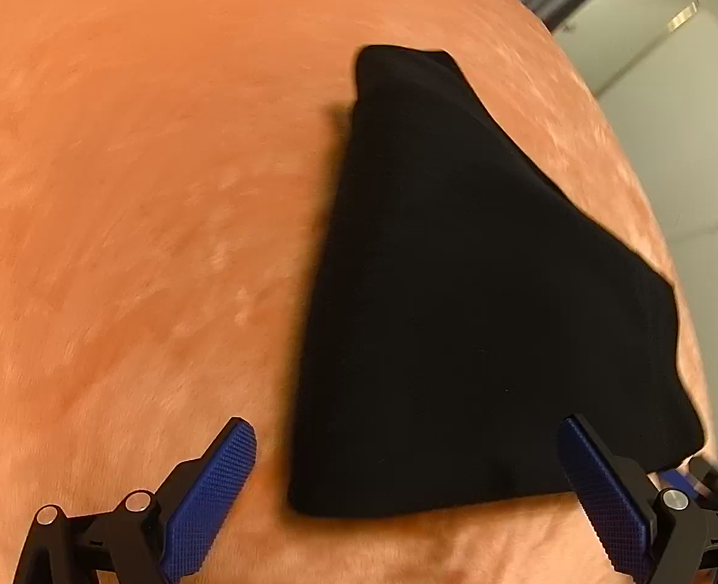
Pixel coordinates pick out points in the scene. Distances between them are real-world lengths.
Query: How far is the point at (687,165) located from the point at (544,467)? Answer in a sentence.
Result: The segment joining the point at (687,165) and the point at (544,467) has a length of 173.1 centimeters.
Query: What's the camera depth reading for the point at (309,253)? Answer in a sentence.
Result: The point at (309,253) lies at roughly 17.1 centimeters from the camera.
Query: In terms of distance from the camera, does the point at (687,165) exceed the point at (544,467)? Return a boolean.
Result: true
Query: what depth is the point at (695,331) at
Answer in a sentence.
Result: The z-distance from the camera to the point at (695,331) is 98.1 centimeters.
